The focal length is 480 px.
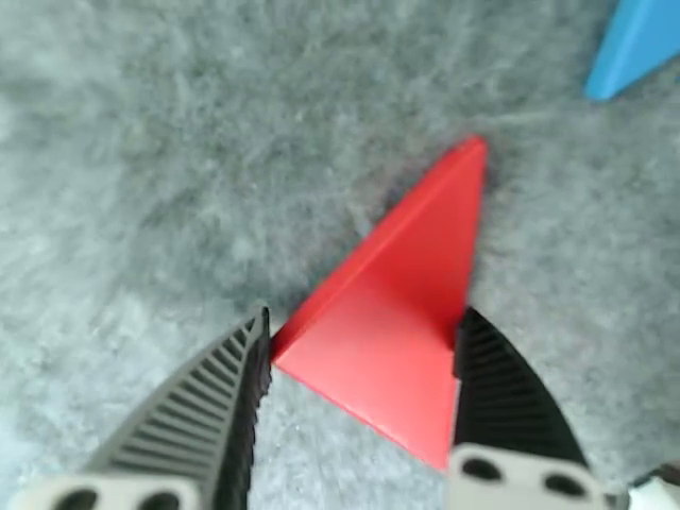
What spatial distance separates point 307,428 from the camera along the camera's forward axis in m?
0.13

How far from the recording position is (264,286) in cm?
11.2

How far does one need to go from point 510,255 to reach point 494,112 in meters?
0.03

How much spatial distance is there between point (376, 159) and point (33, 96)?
67mm

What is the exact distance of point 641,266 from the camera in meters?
0.12

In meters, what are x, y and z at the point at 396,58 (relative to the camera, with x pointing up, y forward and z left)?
(0.036, 0.092, -0.013)

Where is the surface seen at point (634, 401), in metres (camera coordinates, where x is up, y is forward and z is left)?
(-0.042, 0.135, -0.085)

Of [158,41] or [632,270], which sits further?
[632,270]

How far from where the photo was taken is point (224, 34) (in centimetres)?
8.8

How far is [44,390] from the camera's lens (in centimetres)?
12.1

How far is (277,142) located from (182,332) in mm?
52

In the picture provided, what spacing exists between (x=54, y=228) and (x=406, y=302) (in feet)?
0.25

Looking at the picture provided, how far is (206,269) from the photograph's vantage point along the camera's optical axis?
11.0 cm

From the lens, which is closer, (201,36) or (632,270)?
(201,36)

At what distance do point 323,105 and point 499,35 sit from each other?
1.39 inches

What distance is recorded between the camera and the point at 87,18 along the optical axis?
86mm

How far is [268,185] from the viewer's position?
0.334 ft

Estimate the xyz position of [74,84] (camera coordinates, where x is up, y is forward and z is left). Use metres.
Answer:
(0.031, 0.091, 0.048)

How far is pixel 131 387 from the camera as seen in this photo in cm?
12.2

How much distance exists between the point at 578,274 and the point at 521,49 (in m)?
0.06
